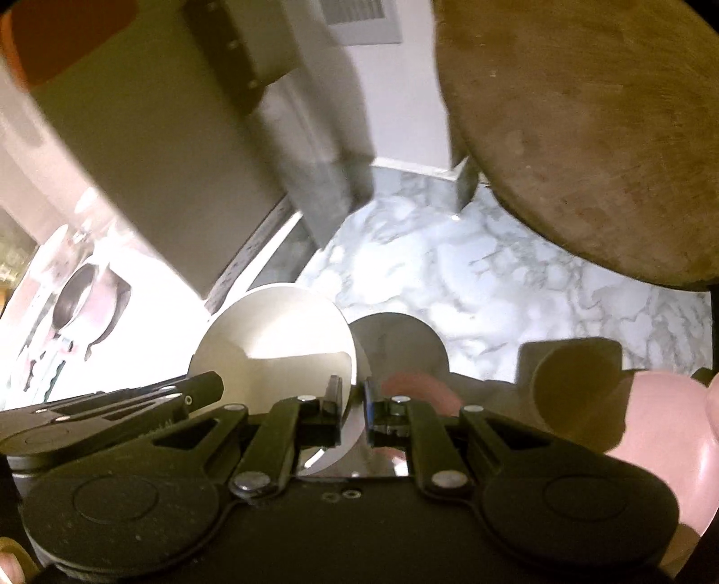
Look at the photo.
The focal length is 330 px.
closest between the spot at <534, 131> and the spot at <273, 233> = The spot at <534, 131>
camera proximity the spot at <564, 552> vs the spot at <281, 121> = The spot at <564, 552>
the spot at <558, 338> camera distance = 10.4 in
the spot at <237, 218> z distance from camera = 11.5 in
